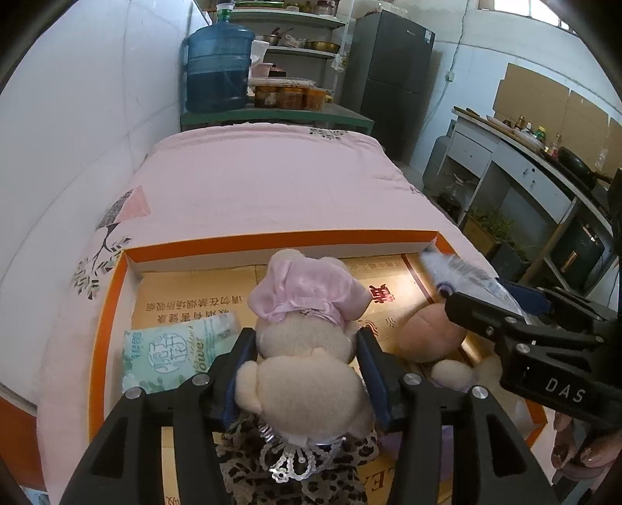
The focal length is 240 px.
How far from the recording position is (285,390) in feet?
0.252

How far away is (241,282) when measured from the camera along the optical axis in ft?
0.601

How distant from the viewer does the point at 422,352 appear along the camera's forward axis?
0.442ft

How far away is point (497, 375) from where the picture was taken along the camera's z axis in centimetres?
10.5

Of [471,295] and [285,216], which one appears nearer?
[471,295]

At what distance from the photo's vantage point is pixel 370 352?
96 mm

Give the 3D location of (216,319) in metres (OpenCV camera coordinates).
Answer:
(-0.053, 0.028, 0.128)

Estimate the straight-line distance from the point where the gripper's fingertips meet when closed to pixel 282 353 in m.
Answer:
0.039

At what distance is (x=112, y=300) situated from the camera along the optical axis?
124 millimetres

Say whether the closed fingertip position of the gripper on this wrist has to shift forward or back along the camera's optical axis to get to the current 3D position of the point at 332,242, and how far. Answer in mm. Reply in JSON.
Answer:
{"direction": "forward", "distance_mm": 71}

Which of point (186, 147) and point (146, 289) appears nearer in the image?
point (146, 289)

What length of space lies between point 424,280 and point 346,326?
142 mm

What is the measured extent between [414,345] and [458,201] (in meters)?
1.464

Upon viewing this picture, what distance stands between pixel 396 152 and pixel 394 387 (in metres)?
2.417

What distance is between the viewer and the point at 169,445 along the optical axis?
0.092 meters

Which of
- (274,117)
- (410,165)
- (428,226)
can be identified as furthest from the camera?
(410,165)

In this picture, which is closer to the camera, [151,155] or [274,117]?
[151,155]

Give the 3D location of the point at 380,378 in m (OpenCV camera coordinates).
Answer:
(0.027, 0.040, 0.079)

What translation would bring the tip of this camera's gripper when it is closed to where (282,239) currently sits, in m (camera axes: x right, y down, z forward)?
(-0.020, -0.059, 0.056)

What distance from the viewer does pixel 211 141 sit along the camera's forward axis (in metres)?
0.410

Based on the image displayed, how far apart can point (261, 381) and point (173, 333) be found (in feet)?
0.221

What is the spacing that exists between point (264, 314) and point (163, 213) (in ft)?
0.715

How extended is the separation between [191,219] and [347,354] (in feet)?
0.725

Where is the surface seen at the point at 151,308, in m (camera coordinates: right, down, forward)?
(-0.120, 0.028, 0.152)

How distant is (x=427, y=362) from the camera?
152mm

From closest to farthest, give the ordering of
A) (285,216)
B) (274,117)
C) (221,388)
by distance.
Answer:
(221,388) → (285,216) → (274,117)

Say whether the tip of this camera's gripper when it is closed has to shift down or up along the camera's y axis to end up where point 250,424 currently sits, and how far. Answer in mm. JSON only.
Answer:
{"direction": "down", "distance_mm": 37}
